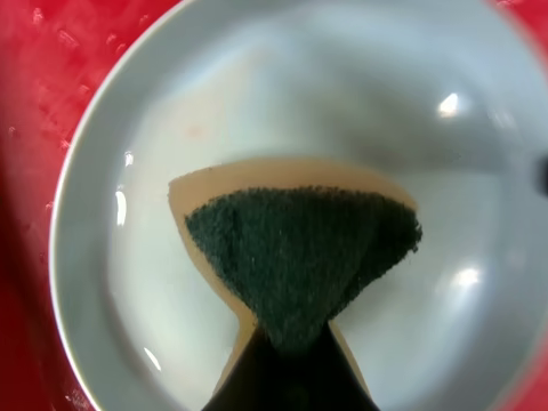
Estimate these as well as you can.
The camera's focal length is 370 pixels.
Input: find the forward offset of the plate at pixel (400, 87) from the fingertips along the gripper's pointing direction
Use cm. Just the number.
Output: 7.3
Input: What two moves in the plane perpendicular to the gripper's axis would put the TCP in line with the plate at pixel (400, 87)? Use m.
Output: 0.040 right, then 0.051 up
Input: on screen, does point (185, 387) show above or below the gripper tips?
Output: below
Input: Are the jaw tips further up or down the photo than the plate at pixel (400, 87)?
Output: down
